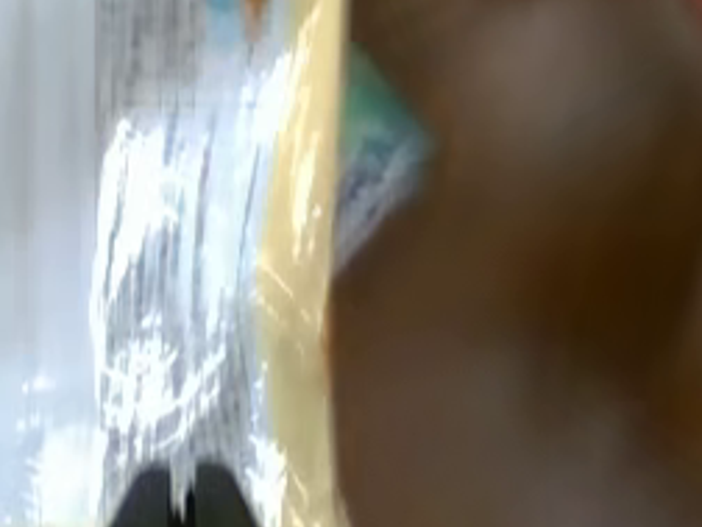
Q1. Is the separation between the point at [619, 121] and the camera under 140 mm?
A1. no

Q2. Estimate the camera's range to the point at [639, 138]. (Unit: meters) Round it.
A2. 0.27 m

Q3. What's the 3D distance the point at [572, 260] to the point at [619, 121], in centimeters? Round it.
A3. 4 cm

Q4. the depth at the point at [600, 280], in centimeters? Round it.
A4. 28 cm

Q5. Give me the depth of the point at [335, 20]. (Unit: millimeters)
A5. 188 mm

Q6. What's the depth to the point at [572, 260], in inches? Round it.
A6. 11 in

